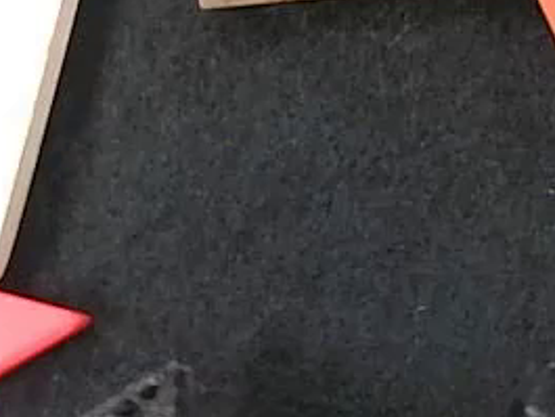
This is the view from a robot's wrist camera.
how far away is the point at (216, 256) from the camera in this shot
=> 13 cm
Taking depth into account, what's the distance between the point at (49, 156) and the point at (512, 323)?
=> 7 cm
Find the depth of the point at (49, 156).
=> 13 cm
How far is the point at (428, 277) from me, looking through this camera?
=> 13 cm
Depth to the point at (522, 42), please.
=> 14 cm
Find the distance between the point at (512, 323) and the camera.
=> 13 cm
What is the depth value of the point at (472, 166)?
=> 14 cm
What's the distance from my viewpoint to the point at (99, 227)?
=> 13 cm
